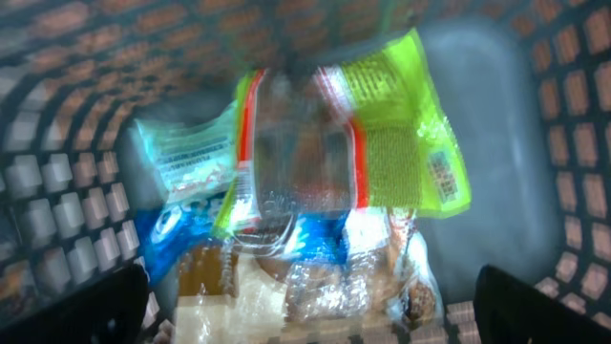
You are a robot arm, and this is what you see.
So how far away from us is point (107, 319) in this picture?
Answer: 7.6 cm or so.
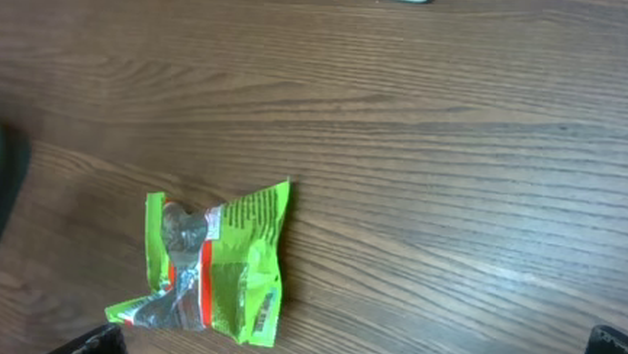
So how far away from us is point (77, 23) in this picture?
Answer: 64.1 cm or so.
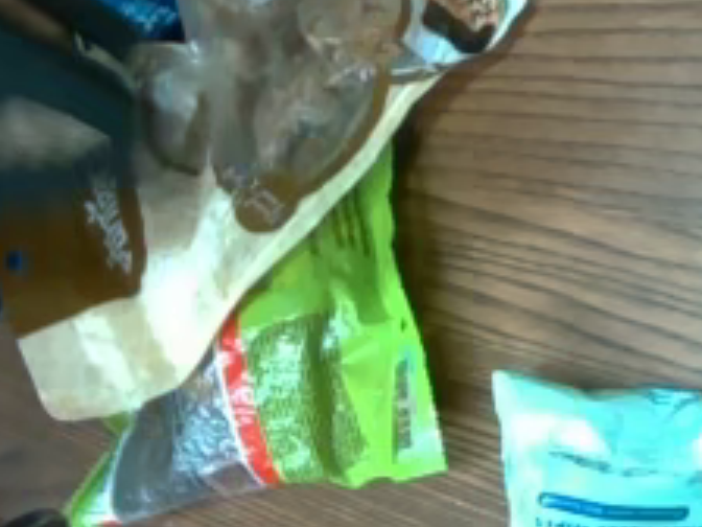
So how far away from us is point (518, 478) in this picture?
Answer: 33.2 cm or so.
